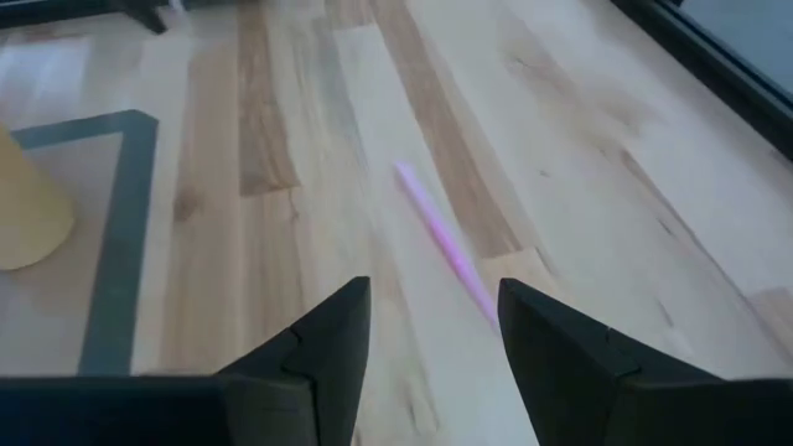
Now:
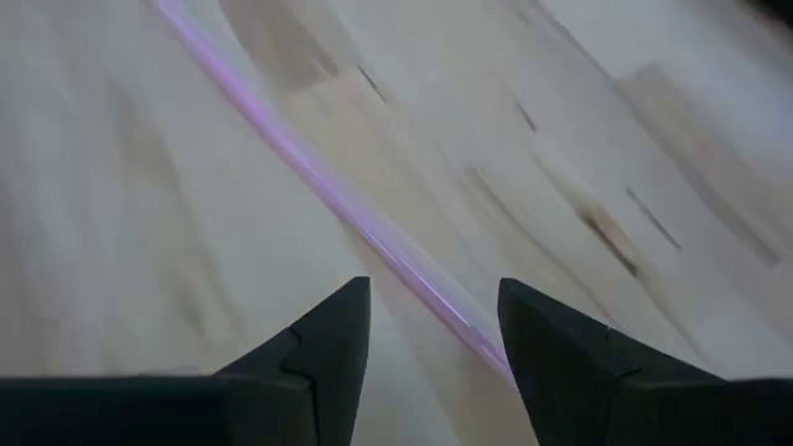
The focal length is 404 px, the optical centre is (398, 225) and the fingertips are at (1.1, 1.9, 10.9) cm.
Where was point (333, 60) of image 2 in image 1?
[521, 242]
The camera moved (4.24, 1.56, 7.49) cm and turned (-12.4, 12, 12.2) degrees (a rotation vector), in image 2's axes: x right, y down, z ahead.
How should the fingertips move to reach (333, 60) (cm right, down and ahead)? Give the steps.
Same point in image 1: (521, 242)
Lens distortion: small
Corrected for the turn = (521, 242) rotated by (12.4, -12, -12.2) degrees = (426, 138)
Disparity in x = 426 - 333 = 93 px
Pixels from centre = 426 - 398 = 28 px
Depth = (focal length × move right - pixels from centre × move ahead) / disparity = (404 × 4.24 - 28 × 7.49) / 93 = (1712.96 - 209.72) / 93 = 1503.24 / 93 = 16.2 cm
Right of the camera = (x - centre x) × depth / focal length = (333 - 398) × 16.2 / 404 = -2.6 cm
Down from the camera = (y - centre y) × depth / focal length = (60 - 225) × 16.2 / 404 = -6.6 cm
From the fingertips = (right, down, depth) - fingertips = (-2.6, -6.6, 16.2) - (1.1, 1.9, 10.9) = (-3.7, -8.5, 5.3) cm
Would the fingertips close on that exact spot? no
